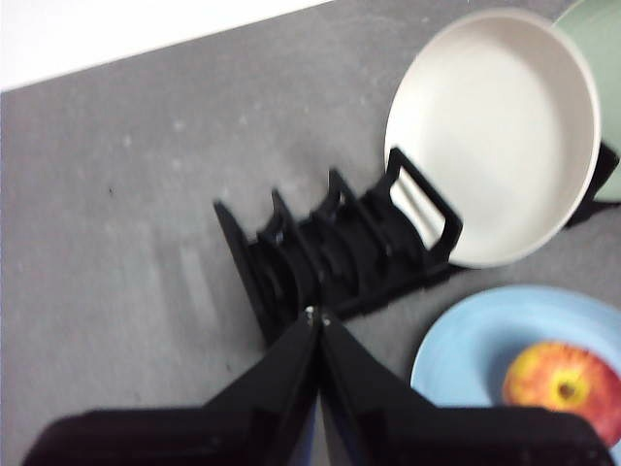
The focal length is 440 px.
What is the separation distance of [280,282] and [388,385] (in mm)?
304

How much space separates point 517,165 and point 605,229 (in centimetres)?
14.7

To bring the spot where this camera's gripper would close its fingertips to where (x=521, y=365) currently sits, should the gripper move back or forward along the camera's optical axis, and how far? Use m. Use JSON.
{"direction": "forward", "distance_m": 0.187}

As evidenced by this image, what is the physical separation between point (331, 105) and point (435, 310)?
305mm

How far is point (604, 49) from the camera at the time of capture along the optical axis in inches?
16.63

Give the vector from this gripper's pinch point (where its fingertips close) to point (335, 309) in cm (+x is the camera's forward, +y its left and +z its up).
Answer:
(23.2, -1.5, -3.6)

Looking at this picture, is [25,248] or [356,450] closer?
[356,450]

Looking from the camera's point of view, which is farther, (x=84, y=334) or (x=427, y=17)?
(x=427, y=17)

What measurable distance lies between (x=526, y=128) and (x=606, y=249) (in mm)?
156

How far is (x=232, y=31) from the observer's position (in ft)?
2.269

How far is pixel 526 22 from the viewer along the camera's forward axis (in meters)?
0.316

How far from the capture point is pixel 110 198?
0.489 m

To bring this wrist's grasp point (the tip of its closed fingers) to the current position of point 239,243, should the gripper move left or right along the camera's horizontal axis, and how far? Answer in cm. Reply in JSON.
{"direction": "left", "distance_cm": 6.7}

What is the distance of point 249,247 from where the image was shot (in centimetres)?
40.7

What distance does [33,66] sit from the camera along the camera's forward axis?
625 millimetres

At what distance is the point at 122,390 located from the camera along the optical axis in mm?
357

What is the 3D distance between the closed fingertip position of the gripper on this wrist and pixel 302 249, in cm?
20.8

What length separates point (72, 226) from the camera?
467mm

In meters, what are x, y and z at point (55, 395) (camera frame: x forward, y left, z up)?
(0.358, 0.212, -0.131)

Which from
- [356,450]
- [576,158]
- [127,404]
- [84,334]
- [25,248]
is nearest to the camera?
[356,450]

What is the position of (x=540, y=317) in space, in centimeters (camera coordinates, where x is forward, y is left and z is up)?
(36.5, -18.4, -6.9)

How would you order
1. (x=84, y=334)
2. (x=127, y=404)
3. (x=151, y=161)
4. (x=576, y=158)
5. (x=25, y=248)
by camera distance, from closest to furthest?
(x=576, y=158) → (x=127, y=404) → (x=84, y=334) → (x=25, y=248) → (x=151, y=161)

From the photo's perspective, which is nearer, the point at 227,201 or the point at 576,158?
the point at 576,158

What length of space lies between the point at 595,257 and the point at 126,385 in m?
0.421

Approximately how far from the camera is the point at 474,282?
1.298 feet

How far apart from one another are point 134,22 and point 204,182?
313 millimetres

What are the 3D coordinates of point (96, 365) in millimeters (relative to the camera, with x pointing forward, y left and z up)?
(372, 186, -111)
